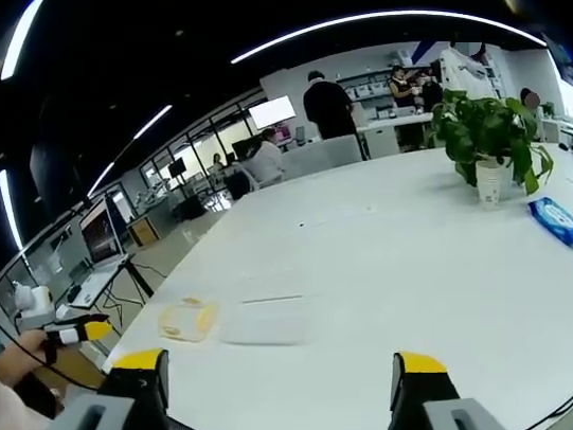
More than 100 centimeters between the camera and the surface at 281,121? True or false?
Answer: true
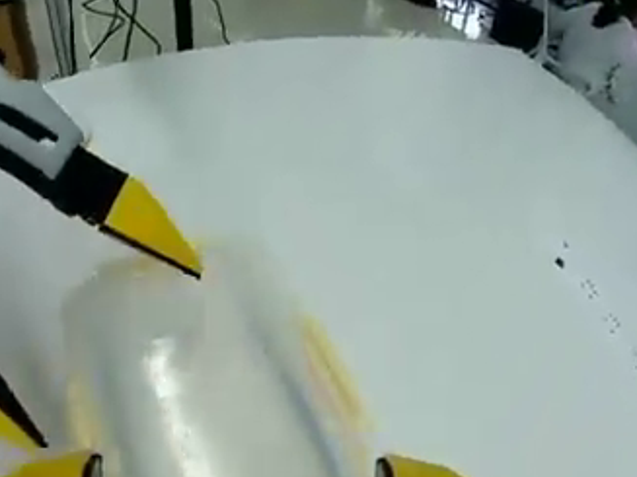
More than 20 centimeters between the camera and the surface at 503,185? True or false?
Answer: true
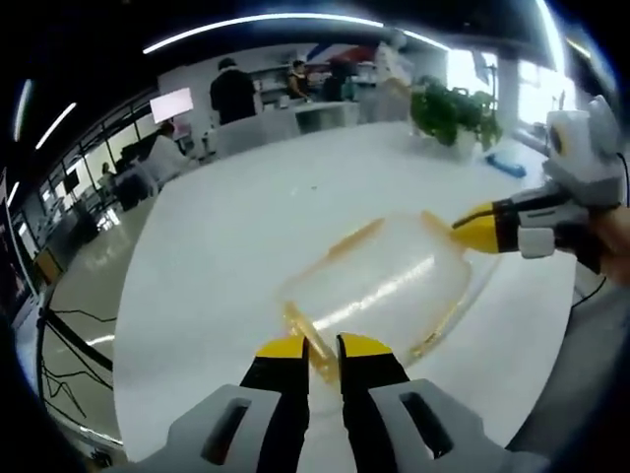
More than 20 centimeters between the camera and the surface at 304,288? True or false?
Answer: true
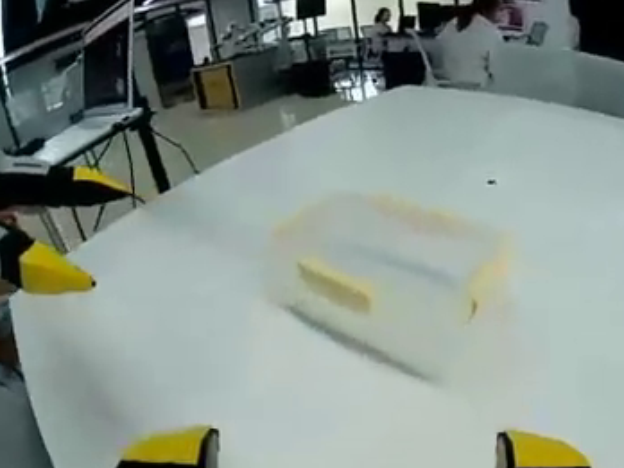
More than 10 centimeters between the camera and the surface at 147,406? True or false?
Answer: true
